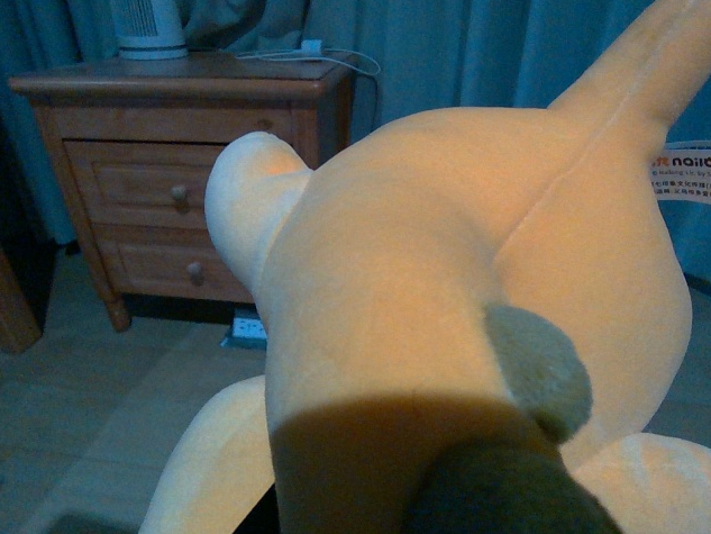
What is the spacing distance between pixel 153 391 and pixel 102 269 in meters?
0.273

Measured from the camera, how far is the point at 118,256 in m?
0.873

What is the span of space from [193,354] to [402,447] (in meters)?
0.880

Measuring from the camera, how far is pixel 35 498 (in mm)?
643

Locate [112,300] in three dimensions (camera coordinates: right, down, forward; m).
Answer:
(-0.498, 0.069, 0.912)

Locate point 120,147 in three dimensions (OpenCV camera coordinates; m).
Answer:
(-0.414, -0.210, 0.784)

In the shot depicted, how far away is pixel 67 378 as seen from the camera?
827mm

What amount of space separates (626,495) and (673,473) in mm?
16

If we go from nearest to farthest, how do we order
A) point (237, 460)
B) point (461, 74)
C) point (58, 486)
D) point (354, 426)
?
point (354, 426) < point (237, 460) < point (58, 486) < point (461, 74)

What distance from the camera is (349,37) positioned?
93.4cm

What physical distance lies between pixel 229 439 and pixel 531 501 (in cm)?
8.8

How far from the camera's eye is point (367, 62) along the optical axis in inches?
37.28

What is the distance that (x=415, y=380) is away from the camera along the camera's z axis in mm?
70

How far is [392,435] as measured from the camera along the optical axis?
68 mm

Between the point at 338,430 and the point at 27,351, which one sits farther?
the point at 27,351

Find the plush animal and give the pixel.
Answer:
(445, 280)

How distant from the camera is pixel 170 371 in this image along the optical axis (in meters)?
0.839

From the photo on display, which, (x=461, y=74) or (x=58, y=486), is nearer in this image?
(x=58, y=486)
